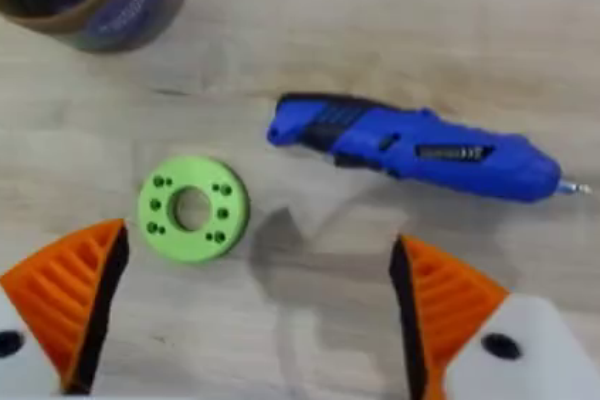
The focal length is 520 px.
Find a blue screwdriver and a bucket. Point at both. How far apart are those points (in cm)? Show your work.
Blue screwdriver: pixel (378, 136), depth: about 37.2 cm
Bucket: pixel (104, 23), depth: about 39.3 cm
Gap across the image: about 22.0 cm
Depth gap = 39.3 - 37.2 = 2.1 cm
Total distance = sqrt(gap across the image^2 + depth gap^2) = sqrt(22.0^2 + 2.1^2) = 22.1 cm
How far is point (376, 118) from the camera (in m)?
0.375
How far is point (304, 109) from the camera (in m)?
0.387
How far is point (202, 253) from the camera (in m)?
0.415
